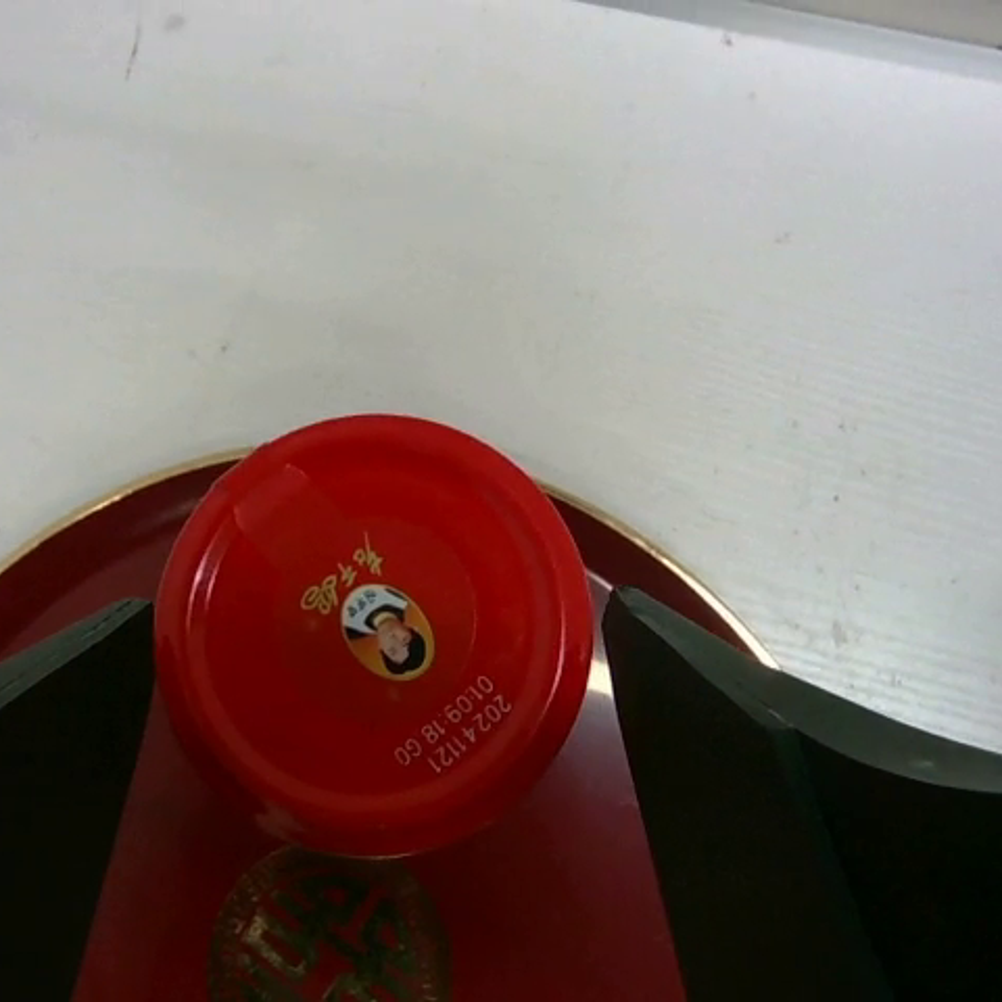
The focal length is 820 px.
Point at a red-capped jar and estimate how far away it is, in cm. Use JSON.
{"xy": [376, 610], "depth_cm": 12.1}
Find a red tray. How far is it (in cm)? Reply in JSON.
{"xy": [539, 909], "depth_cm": 23.3}
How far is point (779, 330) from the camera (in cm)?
27.4
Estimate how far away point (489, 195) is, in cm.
29.5
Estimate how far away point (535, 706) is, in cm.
11.7
